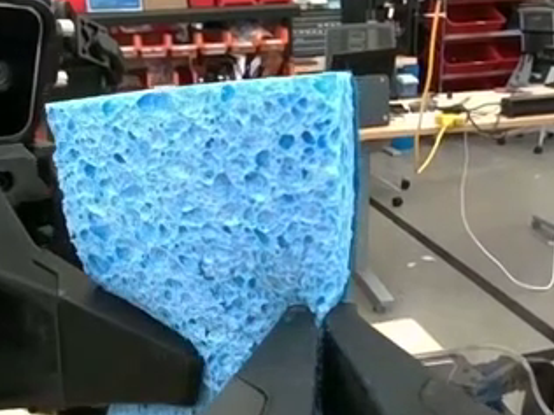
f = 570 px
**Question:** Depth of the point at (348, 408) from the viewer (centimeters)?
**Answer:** 8.1 cm.

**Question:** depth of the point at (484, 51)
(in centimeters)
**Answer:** 478.3 cm.

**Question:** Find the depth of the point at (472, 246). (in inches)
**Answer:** 116.8 in.

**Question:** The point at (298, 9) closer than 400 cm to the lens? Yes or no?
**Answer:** Yes.

